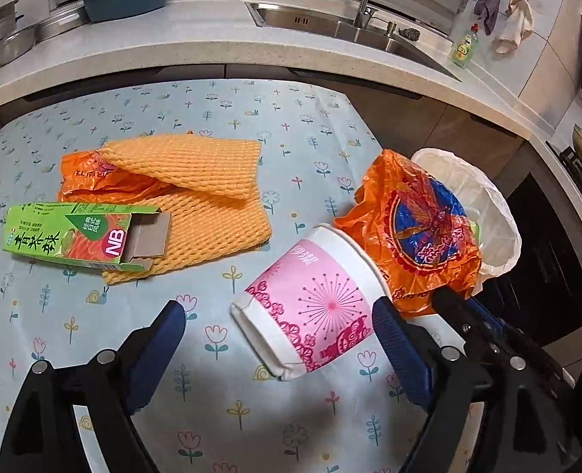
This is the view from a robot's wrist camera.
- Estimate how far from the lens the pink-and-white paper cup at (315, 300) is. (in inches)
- about 5.4 inches
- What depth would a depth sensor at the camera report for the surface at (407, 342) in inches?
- about 3.2 inches
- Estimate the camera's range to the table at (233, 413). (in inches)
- about 5.5 inches
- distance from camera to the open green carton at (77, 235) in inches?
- about 5.9 inches
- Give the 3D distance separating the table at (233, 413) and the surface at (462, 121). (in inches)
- about 30.2 inches
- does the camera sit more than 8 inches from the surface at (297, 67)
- yep
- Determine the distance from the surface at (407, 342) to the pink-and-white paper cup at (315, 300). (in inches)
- about 2.4 inches
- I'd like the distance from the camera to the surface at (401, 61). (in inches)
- about 17.7 inches
